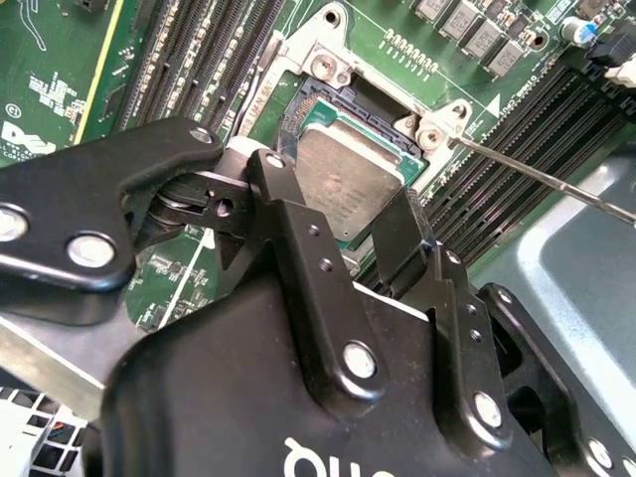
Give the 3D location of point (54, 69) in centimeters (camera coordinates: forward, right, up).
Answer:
(13.6, -9.1, 5.9)

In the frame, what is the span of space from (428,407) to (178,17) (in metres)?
0.132

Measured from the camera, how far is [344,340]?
6.9cm

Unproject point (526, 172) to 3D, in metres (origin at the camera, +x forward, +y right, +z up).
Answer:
(0.113, 0.061, 0.019)

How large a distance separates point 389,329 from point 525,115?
107mm

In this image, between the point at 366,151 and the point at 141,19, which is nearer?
the point at 141,19

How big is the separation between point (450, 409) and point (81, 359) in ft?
0.209

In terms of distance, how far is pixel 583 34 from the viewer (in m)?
0.123

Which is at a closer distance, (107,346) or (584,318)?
(107,346)

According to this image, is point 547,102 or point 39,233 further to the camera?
point 547,102

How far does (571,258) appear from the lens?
0.518 feet

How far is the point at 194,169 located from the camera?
0.103 meters

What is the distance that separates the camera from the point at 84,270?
6.0 cm

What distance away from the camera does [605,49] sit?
0.390ft

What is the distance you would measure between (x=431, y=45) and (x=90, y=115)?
0.111 meters

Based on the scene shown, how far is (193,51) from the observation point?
13.1 centimetres

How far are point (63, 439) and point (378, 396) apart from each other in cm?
22.8

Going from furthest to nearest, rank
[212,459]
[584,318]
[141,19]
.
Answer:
[584,318] > [141,19] > [212,459]

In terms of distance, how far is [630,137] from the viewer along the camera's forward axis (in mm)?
150

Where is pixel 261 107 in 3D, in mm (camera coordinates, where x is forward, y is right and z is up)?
(143, -20, 47)

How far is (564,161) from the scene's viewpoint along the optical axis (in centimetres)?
15.6

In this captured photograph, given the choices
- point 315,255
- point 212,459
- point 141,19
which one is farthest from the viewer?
point 141,19

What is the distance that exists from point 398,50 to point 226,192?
77 mm
